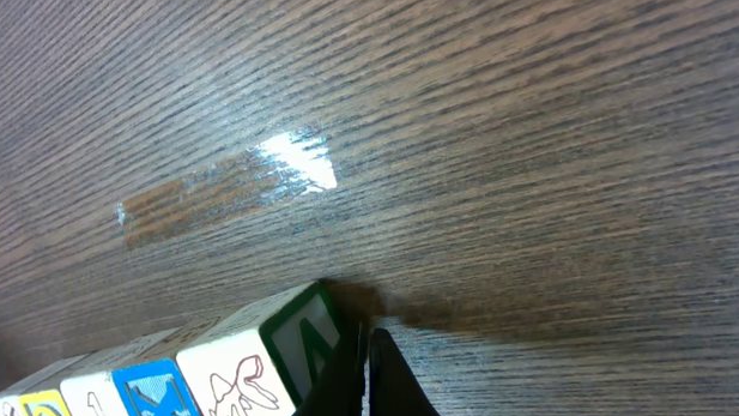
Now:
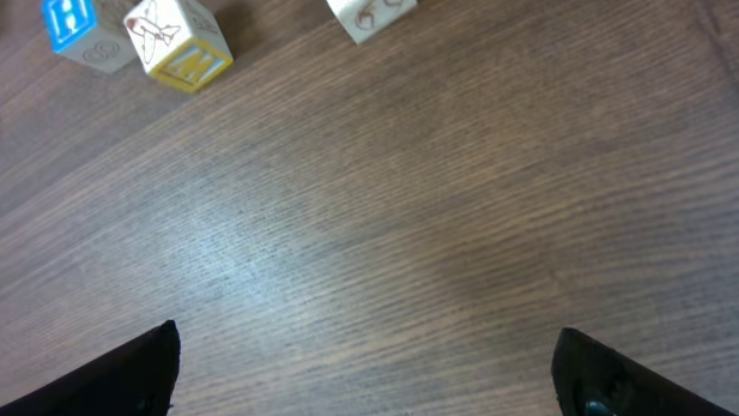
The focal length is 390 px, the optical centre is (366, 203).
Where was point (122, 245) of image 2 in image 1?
out of view
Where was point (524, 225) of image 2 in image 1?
out of view
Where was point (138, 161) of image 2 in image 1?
out of view
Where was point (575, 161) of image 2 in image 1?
out of view
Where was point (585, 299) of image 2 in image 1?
out of view
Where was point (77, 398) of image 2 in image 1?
on the gripper
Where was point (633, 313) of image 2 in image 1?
out of view
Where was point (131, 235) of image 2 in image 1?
out of view
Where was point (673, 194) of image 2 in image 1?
out of view
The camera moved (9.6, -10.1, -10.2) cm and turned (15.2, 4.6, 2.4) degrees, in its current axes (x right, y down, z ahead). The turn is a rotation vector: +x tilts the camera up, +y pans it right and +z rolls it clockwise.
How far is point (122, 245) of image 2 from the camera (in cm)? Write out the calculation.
In image 1: out of view, so can't triangulate
Depth by eye ≈ 21.3 cm
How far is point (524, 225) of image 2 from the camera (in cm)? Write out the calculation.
In image 1: out of view, so can't triangulate
Depth by eye ≈ 15.1 cm
